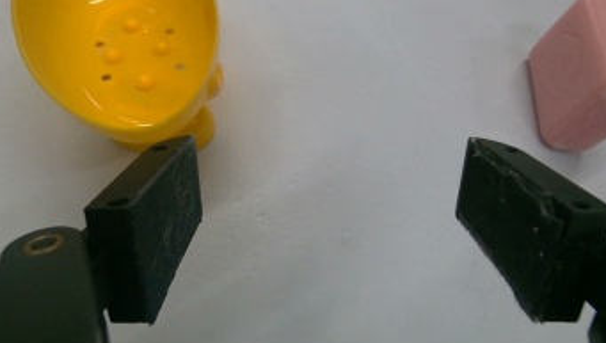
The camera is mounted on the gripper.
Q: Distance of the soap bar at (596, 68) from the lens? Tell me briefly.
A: Looks like 187 mm.
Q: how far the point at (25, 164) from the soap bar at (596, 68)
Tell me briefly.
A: Around 270 mm, point to point.
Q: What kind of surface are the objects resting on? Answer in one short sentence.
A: They are on a plain, whitish surface with a few small marks.
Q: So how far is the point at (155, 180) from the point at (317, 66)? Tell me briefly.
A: Close to 158 mm.
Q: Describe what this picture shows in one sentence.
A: The two dark fingers of a gripper are open above a pale surface, with a yellow bowl-shaped object with small holes at the upper left and a pink block-like object at the upper right.
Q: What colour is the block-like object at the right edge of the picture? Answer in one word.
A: Pink
